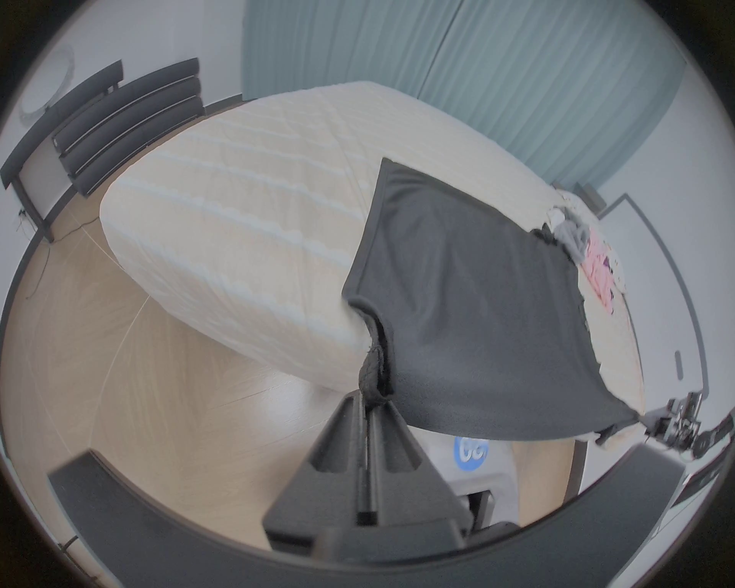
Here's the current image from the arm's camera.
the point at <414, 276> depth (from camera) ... 8.9 inches
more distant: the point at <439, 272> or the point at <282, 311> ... the point at <439, 272>
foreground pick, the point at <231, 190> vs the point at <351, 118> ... the point at <231, 190>
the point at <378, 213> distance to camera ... 10.2 inches
